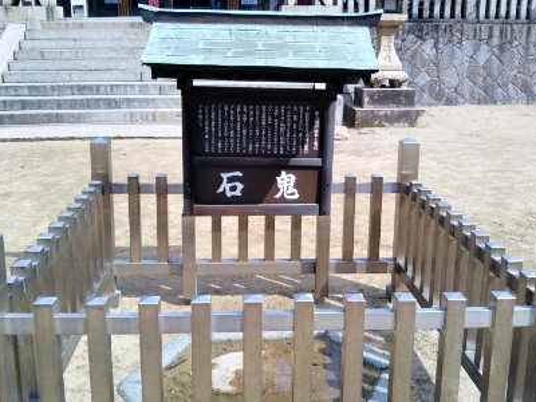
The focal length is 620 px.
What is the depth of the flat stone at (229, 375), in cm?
309.8
